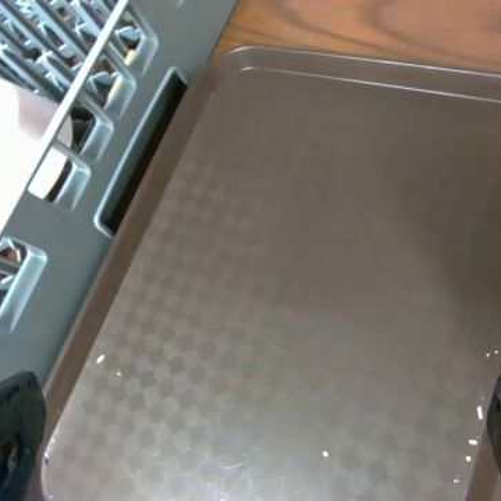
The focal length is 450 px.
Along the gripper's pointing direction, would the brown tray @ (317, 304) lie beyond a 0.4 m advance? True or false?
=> False.
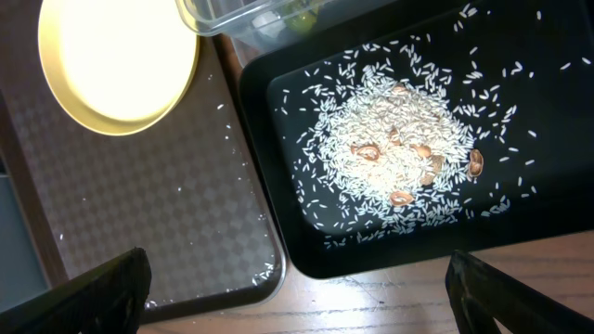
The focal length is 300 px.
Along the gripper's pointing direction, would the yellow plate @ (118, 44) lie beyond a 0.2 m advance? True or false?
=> True.
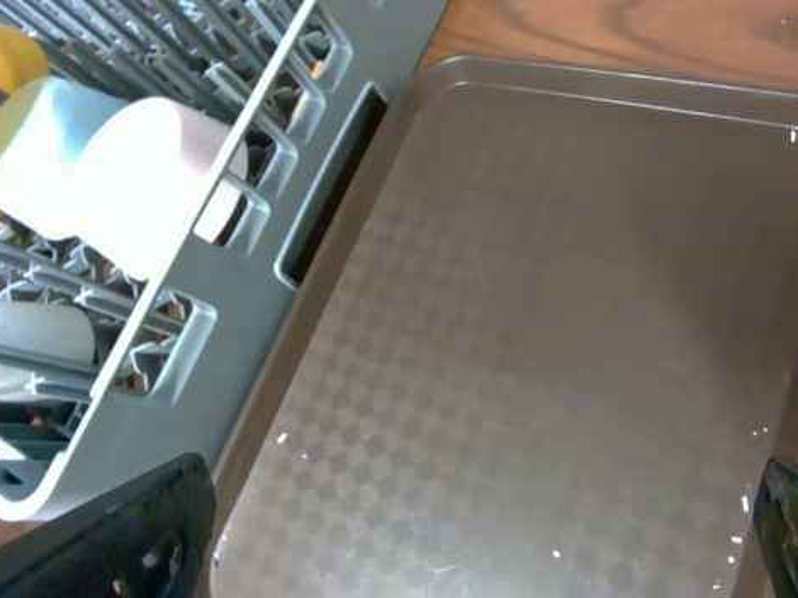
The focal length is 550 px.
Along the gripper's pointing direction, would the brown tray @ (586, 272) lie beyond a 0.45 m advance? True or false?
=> False.
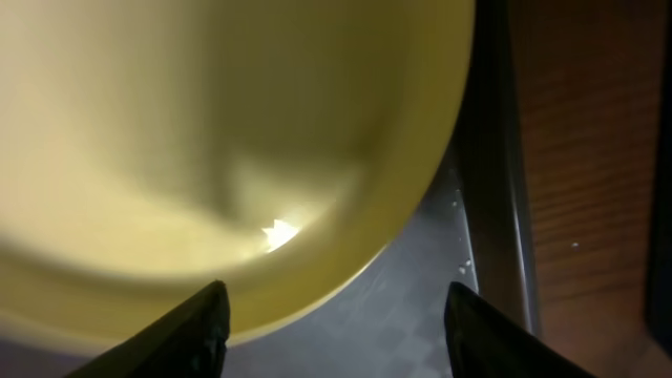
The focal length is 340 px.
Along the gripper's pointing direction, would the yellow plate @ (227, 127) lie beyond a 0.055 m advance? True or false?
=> False.
